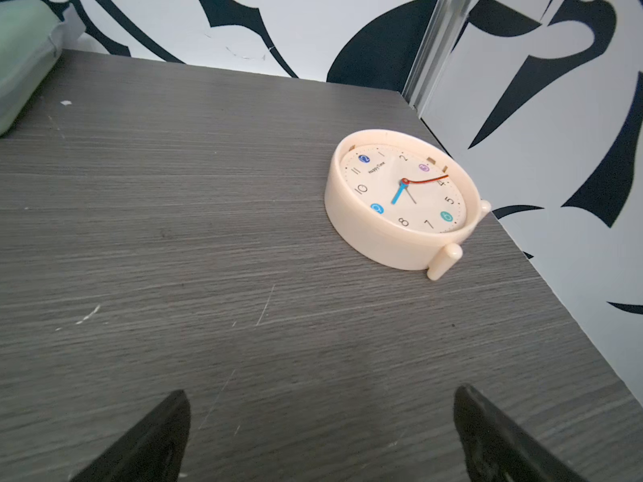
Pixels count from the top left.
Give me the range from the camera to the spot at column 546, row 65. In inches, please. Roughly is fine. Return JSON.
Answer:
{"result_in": 11}
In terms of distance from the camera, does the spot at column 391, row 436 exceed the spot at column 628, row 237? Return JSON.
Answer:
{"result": false}
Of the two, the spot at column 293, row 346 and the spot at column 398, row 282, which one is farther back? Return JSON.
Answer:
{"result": "spot at column 398, row 282"}
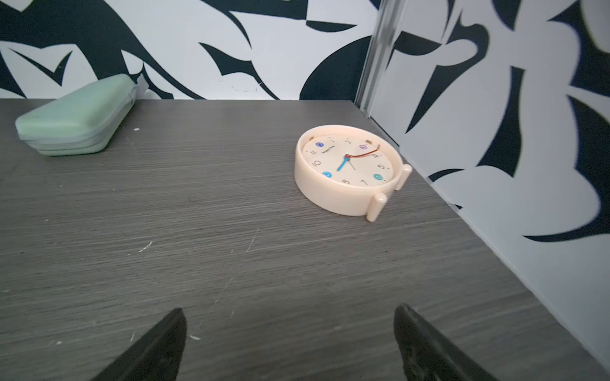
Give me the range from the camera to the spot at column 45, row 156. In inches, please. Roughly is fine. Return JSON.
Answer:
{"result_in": 10}
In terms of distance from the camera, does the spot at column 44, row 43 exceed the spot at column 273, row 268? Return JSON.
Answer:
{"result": true}
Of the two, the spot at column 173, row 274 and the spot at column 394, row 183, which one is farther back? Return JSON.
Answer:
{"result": "spot at column 394, row 183"}
